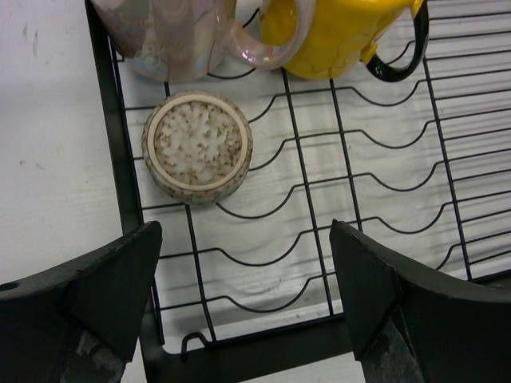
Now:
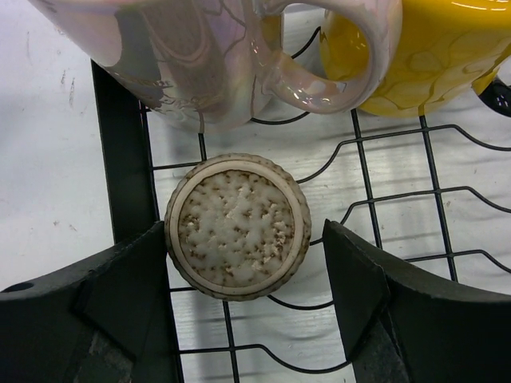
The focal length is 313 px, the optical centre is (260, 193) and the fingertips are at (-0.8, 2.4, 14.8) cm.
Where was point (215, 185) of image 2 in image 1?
[182, 112]
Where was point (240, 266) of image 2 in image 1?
[202, 171]
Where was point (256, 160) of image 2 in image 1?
[213, 94]
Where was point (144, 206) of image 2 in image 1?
[121, 135]
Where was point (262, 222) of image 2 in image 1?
[218, 140]
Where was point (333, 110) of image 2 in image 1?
[270, 65]
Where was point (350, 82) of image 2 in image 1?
[283, 46]
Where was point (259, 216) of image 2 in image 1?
[216, 136]
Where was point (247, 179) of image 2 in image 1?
[206, 109]
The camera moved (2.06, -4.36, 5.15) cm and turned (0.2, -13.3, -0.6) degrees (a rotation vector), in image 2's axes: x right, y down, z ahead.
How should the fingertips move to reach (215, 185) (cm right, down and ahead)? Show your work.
In image 1: (182, 112)
Lens distortion: small
Without the rotation = (182, 112) rotated by (-0.2, 13.3, 0.6) degrees = (257, 115)
Shift in y = 115 − 185 = -70 px
Pixels from centre = 115 − 193 = -78 px
Depth = (focal length × move down − pixels from centre × move ahead) ÷ shift = (313 × (-4.36) − (-78) × 5.15) ÷ (-70) = (-1364.68 − (-401.7)) ÷ (-70) = -962.98 ÷ (-70) = 13.8 cm
Right of the camera = (x − centre x) × depth ÷ focal length = (215 − 260) × 13.8 ÷ 313 = -2.0 cm
Down from the camera = (y − centre y) × depth ÷ focal length = (185 − 193) × 13.8 ÷ 313 = -0.4 cm
From the fingertips = (right, down, depth) − fingertips = (-2.0, -0.4, 13.8) − (-0.8, 2.4, 14.8) = (-1.2, -2.8, -1.0) cm
If I closed now, would that point be between the fingertips? no
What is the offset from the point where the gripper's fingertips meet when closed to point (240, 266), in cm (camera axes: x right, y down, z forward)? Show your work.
In image 1: (202, 171)
Lens distortion: small
Without the rotation = (202, 171) rotated by (-0.2, 13.3, 0.6) degrees = (276, 172)
Shift in y = 172 − 266 = -94 px
Pixels from centre = 172 − 193 = -21 px
Depth = (focal length × move down − pixels from centre × move ahead) ÷ shift = (313 × (-4.36) − (-21) × 5.15) ÷ (-94) = (-1364.68 − (-108.15)) ÷ (-94) = -1256.53 ÷ (-94) = 13.4 cm
Right of the camera = (x − centre x) × depth ÷ focal length = (240 − 260) × 13.4 ÷ 313 = -0.9 cm
Down from the camera = (y − centre y) × depth ÷ focal length = (266 − 193) × 13.4 ÷ 313 = 3.1 cm
From the fingertips = (right, down, depth) − fingertips = (-0.9, 3.1, 13.4) − (-0.8, 2.4, 14.8) = (-0.1, 0.7, -1.4) cm
If I closed now, would that point be between the fingertips? yes
